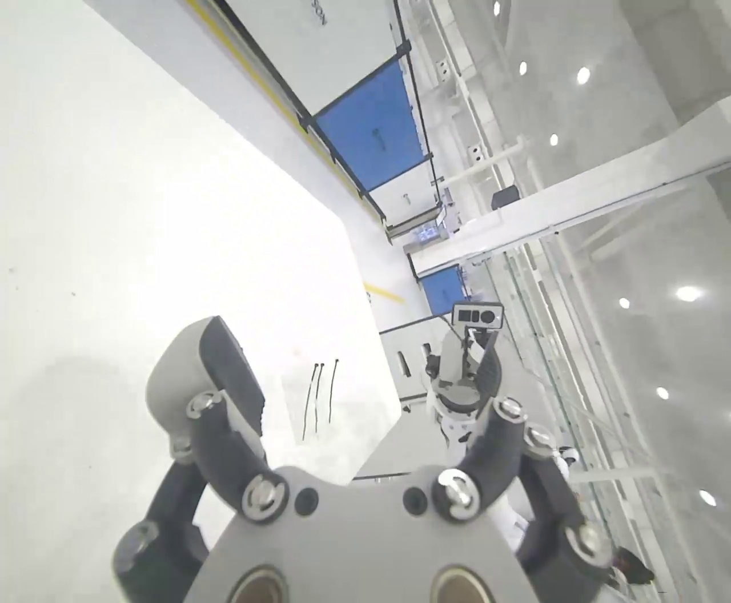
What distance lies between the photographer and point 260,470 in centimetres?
7.7

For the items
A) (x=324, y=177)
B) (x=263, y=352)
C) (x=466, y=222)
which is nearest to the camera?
(x=263, y=352)

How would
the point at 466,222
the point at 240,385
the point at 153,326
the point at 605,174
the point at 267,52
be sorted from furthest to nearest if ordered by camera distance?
the point at 466,222, the point at 605,174, the point at 267,52, the point at 153,326, the point at 240,385

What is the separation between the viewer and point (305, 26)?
188.1 centimetres

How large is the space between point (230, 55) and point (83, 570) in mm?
2656

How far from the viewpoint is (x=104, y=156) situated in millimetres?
235

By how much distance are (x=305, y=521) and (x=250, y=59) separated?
2.926 m

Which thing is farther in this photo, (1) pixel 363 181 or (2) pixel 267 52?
(1) pixel 363 181

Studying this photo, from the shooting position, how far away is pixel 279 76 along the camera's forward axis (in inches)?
86.09

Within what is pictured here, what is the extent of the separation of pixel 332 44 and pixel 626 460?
7.918 m

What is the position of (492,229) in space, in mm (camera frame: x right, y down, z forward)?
(2864, -1853, 5526)

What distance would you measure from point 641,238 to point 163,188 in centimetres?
689.7

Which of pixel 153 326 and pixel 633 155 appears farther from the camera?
pixel 633 155

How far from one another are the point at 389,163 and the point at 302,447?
382.3cm

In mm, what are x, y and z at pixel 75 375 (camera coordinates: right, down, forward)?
(-200, 41, 177)

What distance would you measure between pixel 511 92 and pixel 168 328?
748.3 centimetres

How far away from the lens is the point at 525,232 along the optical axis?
5081 millimetres

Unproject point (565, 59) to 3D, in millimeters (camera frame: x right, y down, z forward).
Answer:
(3338, -4164, 3922)

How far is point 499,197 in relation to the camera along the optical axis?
534.5 cm

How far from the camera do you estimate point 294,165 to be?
2.305 meters

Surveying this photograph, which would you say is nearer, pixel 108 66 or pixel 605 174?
pixel 108 66

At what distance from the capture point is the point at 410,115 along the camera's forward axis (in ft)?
9.193

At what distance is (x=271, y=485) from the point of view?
0.231 feet
